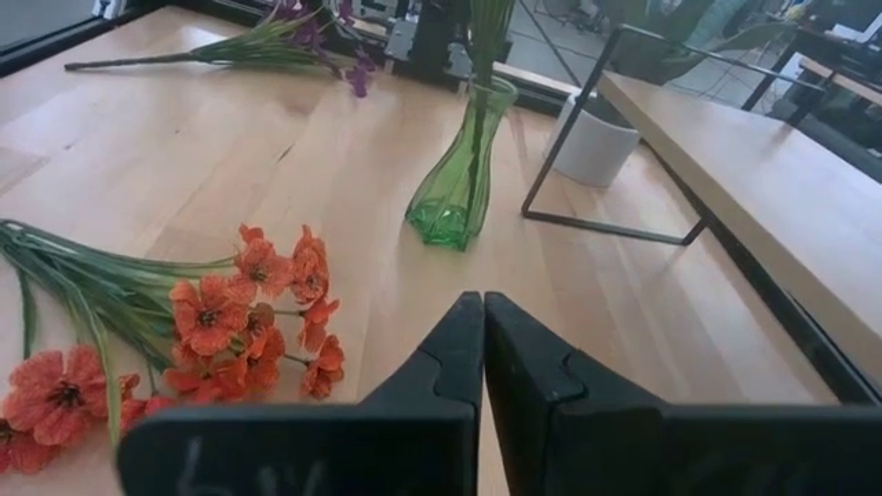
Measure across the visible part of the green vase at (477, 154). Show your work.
Real span: about 13.3 cm
Edges: (431, 243), (513, 87)
Apparent span = sqrt((513 - 431)^2 + (243 - 87)^2) = 176 px
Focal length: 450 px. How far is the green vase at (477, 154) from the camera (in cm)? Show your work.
Depth = focal length * real span / apparent span = 450 * 13.3 / 176 = 34.0 cm
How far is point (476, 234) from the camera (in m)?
0.370
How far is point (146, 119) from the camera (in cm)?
37.6
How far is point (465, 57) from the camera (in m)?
0.644
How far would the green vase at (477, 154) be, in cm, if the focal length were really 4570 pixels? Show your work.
Depth = focal length * real span / apparent span = 4570 * 13.3 / 176 = 345.3 cm
